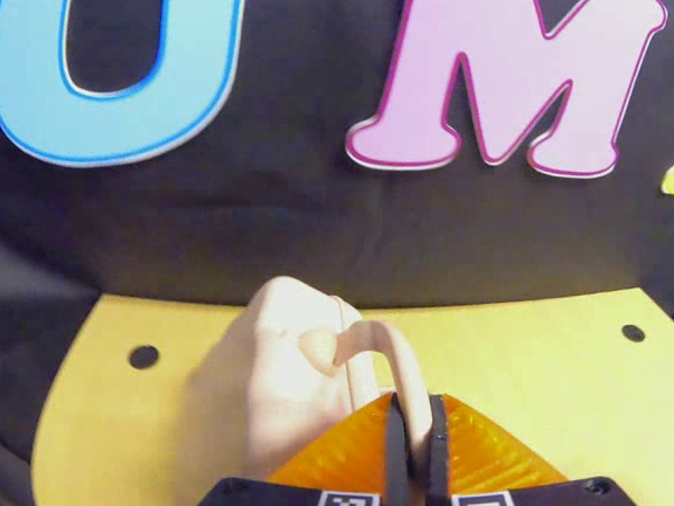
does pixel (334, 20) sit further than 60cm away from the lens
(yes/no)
No.
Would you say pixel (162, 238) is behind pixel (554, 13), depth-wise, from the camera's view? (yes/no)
Yes.
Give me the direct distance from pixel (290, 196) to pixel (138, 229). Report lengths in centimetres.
Roughly 20.9cm.
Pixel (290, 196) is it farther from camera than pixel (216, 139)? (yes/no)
Yes.
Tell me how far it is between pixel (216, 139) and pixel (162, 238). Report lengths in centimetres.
Roughly 17.3cm.
